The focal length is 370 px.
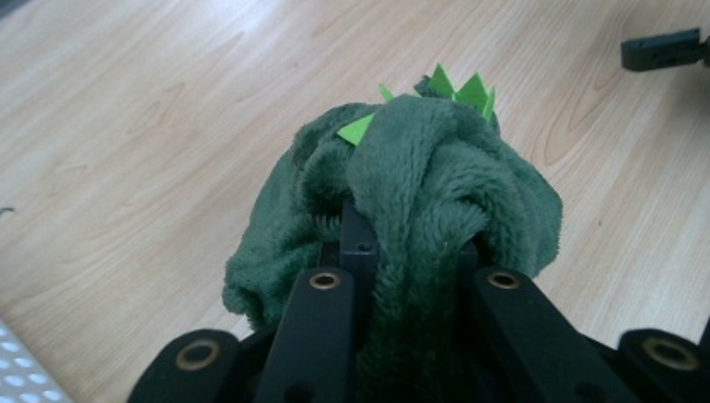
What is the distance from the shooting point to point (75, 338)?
23.5 cm

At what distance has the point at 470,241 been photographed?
3.26 inches

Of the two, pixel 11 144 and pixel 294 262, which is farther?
pixel 11 144

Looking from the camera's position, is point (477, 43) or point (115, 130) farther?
point (477, 43)

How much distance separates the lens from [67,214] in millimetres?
266

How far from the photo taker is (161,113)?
0.976 ft

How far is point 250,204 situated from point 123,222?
0.091 metres

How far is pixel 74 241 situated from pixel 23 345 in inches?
2.71

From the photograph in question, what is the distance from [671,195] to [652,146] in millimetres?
41

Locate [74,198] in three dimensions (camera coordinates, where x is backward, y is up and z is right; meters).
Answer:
(-0.271, 0.002, -0.207)

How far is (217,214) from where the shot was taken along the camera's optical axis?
0.870 feet

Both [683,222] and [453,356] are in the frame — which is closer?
[453,356]

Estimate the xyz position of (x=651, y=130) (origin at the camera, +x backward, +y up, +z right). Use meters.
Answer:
(-0.288, 0.055, 0.232)

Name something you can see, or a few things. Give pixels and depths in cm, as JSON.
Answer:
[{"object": "plush toy", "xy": [420, 202], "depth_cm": 8.1}]

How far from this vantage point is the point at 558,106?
0.297m

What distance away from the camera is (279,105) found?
299mm

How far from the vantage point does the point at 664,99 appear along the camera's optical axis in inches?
11.74

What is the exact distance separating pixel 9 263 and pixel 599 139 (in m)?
0.438
